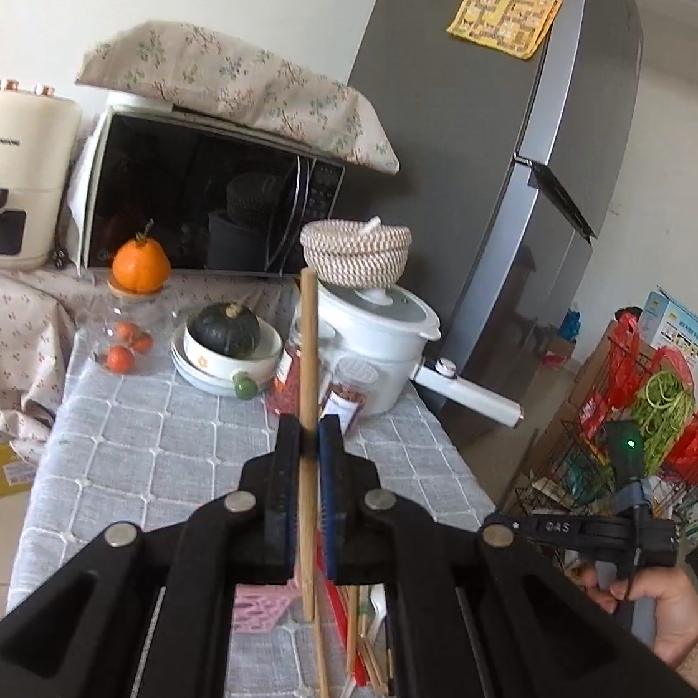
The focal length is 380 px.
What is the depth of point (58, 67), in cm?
53.4
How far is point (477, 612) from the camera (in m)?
0.052
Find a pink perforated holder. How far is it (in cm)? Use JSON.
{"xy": [260, 606], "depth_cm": 23.2}
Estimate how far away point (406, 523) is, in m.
0.070
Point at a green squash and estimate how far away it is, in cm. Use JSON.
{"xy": [229, 329], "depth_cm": 55.1}
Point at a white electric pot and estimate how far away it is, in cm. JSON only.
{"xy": [385, 327], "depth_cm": 52.9}
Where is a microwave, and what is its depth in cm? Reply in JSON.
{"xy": [225, 197], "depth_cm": 60.4}
